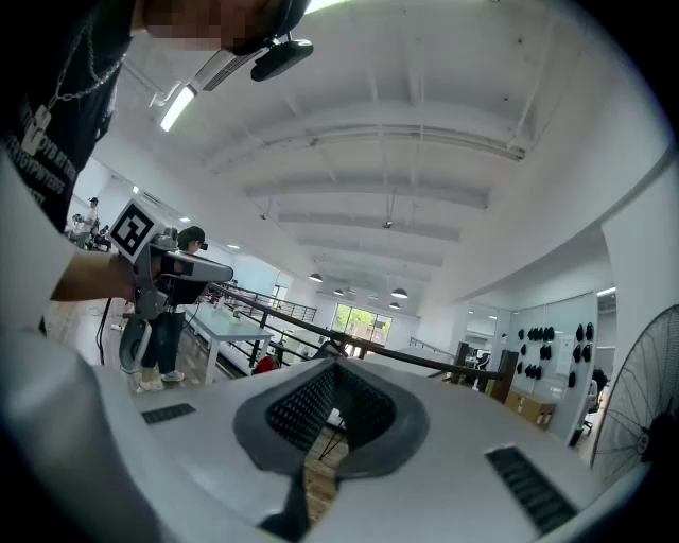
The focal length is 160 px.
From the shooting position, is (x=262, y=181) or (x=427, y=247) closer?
(x=262, y=181)

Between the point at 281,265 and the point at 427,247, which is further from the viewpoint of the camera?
the point at 281,265

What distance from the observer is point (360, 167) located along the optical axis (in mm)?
2415

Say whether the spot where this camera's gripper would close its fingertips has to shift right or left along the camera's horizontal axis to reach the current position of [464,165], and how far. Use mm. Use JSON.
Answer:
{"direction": "right", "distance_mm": 1806}

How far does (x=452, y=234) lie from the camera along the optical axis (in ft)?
11.056

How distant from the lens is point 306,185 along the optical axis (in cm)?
316.6

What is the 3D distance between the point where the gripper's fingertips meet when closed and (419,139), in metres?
2.310

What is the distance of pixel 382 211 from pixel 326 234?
7.784 ft

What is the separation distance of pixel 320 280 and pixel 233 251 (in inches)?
133.70

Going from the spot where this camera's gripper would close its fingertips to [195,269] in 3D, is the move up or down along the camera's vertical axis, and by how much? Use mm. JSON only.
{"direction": "up", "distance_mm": 63}

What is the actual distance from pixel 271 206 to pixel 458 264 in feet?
17.737

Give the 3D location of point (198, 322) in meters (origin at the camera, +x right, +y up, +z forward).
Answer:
(-1.421, -0.462, 1.283)

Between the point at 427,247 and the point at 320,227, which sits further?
the point at 320,227

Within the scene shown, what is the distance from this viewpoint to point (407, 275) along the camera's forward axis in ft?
19.699

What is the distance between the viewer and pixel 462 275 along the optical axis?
9.421ft

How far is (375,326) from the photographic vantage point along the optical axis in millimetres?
6030

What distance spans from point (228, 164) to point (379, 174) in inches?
119.66

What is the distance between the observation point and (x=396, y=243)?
4668 millimetres

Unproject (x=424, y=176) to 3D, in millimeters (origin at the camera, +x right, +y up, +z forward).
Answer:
(1388, 1640, 2175)

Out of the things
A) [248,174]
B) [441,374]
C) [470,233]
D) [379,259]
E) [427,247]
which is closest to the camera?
[441,374]

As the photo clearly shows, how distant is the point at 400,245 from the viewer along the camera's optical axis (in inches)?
186.01

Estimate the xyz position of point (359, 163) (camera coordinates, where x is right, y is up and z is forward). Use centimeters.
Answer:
(33.0, 190.5, 235.0)

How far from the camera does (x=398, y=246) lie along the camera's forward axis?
4.794 metres

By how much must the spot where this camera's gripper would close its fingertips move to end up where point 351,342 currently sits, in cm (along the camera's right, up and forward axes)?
(13.1, -60.4, 145.1)

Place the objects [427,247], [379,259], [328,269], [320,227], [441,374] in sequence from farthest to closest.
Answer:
[328,269], [379,259], [320,227], [427,247], [441,374]

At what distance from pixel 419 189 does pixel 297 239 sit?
467.4 cm

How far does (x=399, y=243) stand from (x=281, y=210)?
380.3cm
